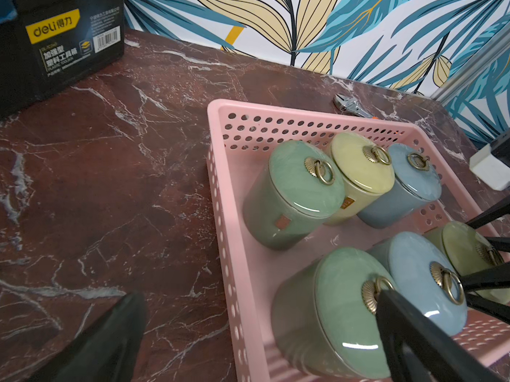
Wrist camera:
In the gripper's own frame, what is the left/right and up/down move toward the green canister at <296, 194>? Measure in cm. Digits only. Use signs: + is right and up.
[3.0, -2.9]
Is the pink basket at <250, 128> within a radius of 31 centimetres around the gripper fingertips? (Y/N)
Y
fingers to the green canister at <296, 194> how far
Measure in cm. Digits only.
12.0
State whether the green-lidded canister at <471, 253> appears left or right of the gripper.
right
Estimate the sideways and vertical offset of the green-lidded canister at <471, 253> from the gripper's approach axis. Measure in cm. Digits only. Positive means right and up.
[21.1, -9.9]
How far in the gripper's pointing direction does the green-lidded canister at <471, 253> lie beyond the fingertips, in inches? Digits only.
4.6
